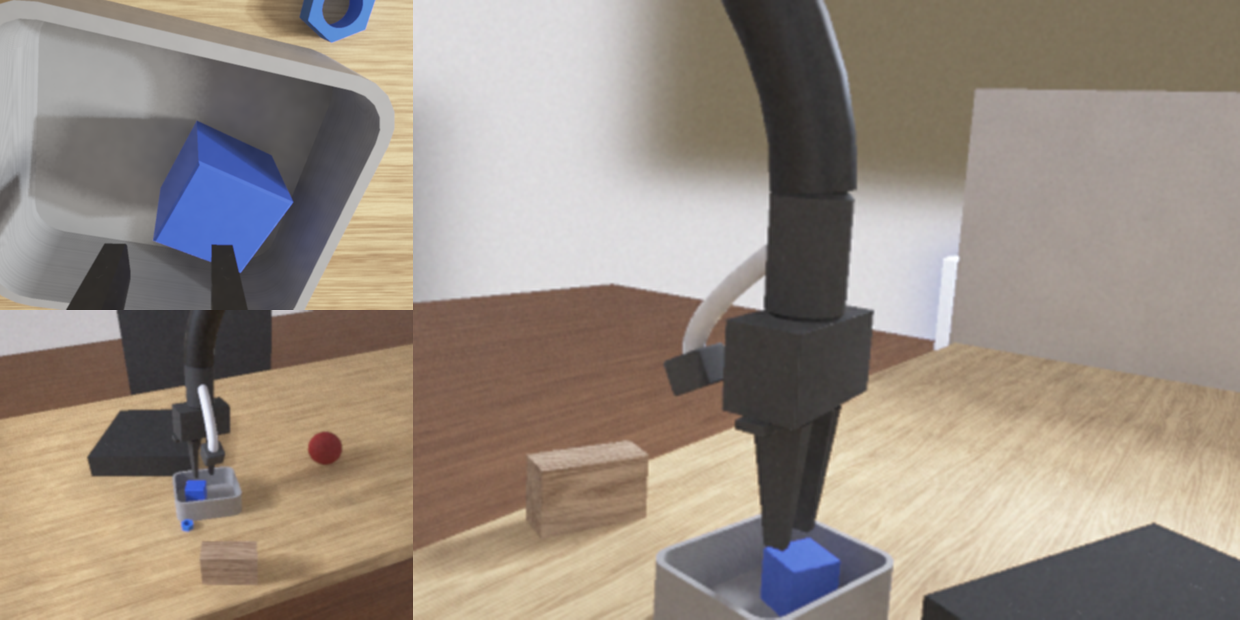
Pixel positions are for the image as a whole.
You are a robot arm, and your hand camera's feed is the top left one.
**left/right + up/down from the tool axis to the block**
Jog 1.4 centimetres right and 1.0 centimetres up.

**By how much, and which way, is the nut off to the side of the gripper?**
Maybe 5.7 centimetres right.

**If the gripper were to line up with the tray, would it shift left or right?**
left

